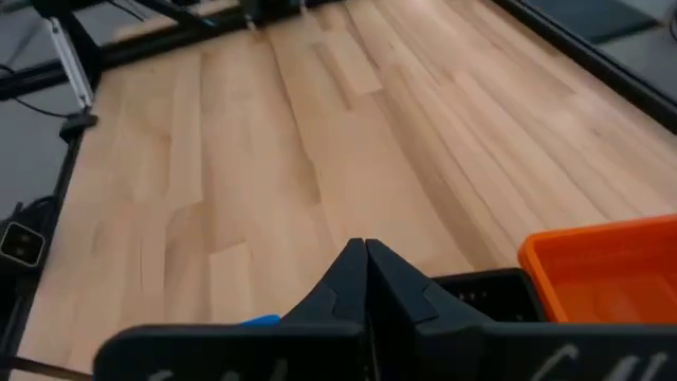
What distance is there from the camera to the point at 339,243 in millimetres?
357

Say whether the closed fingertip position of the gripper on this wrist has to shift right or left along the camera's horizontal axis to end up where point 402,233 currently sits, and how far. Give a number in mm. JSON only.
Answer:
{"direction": "right", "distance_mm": 57}

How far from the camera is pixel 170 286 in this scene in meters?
0.358

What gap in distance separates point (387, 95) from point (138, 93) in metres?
0.436

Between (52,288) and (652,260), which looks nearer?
(652,260)

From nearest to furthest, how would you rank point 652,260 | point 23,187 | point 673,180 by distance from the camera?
point 652,260 < point 673,180 < point 23,187

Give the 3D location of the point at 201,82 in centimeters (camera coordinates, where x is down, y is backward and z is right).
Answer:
(-19.0, -58.7, -23.2)

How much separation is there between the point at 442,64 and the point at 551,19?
18.0 centimetres

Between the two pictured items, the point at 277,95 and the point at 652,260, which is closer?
the point at 652,260

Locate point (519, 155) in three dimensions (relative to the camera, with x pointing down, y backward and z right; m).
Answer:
(-0.043, -0.390, 0.208)

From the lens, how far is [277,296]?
332 millimetres

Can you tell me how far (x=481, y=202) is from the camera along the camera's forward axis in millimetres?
359

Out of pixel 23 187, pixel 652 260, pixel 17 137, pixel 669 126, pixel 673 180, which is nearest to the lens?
pixel 652 260

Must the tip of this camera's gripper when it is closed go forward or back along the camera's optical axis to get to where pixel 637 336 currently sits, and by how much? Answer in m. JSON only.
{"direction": "back", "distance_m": 0.074}

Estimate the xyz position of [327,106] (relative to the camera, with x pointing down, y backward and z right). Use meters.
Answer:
(-0.124, -0.494, -0.014)

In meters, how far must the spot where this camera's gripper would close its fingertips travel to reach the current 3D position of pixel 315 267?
0.244

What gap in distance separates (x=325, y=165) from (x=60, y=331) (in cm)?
32.9

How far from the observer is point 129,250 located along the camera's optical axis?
39.4 cm

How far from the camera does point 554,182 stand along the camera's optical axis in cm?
36.0

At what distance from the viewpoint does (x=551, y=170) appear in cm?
37.0

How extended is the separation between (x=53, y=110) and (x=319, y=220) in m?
0.573

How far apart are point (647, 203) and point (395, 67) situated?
35.3cm

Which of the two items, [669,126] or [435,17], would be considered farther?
[435,17]

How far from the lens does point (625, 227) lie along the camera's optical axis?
232 millimetres

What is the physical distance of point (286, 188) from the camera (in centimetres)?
41.3

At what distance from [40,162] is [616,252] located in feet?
2.375

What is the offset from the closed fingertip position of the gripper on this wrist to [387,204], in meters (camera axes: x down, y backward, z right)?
(-0.006, -0.267, 0.045)
